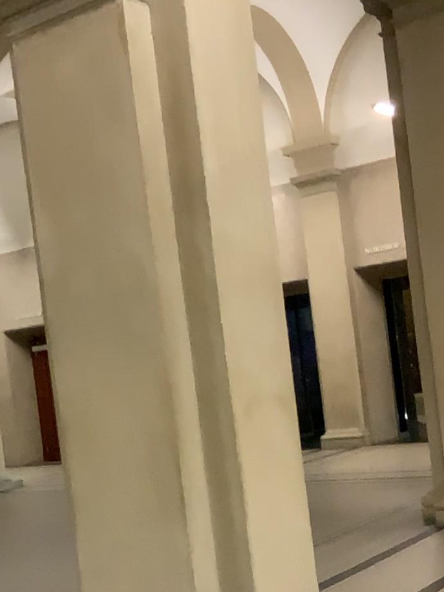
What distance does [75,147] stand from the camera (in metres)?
4.52

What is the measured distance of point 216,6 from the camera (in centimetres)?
466

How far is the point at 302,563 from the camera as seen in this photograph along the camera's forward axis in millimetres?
4620

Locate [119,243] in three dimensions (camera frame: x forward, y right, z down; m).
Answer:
(4.41, -0.44, -0.22)

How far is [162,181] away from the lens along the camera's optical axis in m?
4.40

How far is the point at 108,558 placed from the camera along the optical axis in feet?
14.6

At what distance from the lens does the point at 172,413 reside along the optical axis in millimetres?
4334

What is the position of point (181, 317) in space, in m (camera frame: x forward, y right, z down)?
(4.37, -0.17, 0.09)

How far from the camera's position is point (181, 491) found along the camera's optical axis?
4338 mm

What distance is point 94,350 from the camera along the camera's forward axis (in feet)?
14.7

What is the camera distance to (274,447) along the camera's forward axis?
460cm
